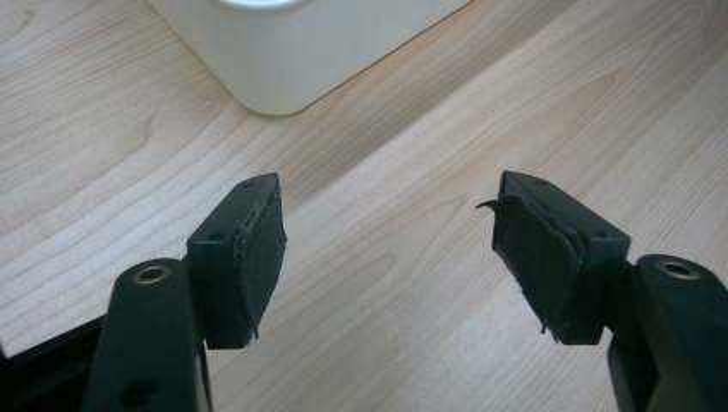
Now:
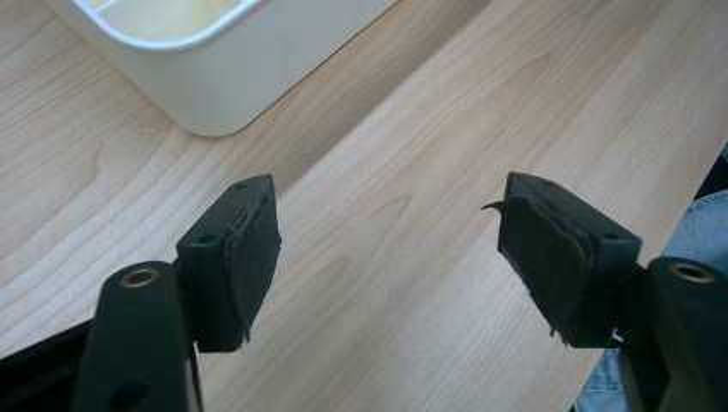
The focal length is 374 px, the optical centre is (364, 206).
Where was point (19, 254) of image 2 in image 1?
[63, 210]
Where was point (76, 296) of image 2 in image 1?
[113, 259]
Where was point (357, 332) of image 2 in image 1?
[400, 333]
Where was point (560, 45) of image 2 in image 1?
[626, 66]
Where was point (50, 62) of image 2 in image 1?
[117, 26]
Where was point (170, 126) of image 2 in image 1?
[227, 100]
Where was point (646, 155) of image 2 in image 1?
[713, 186]
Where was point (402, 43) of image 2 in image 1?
[466, 47]
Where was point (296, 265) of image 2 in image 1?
[341, 255]
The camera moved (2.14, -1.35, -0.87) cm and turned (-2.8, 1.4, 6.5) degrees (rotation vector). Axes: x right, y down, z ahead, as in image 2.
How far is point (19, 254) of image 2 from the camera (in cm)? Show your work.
Same point in image 1: (63, 210)
Lens distortion: small
Corrected for the turn = (63, 210) rotated by (2.8, -1.4, -6.5) degrees = (50, 227)
Shift in x = 50 - 19 = 31 px
Pixels from centre = 50 - 364 = -314 px
Depth = (focal length × move right - pixels from centre × move ahead) / shift = (374 × 2.14 - (-314) × (-0.87)) / 31 = (800.36 - 273.18) / 31 = 527.18 / 31 = 17.0 cm
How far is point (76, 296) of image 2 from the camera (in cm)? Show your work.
Same point in image 1: (113, 259)
Lens distortion: small
Corrected for the turn = (113, 259) rotated by (2.8, -1.4, -6.5) degrees = (108, 270)
Shift in x = 108 - 76 = 32 px
Pixels from centre = 108 - 364 = -256 px
Depth = (focal length × move right - pixels from centre × move ahead) / shift = (374 × 2.14 - (-256) × (-0.87)) / 32 = (800.36 - 222.72) / 32 = 577.64 / 32 = 18.1 cm
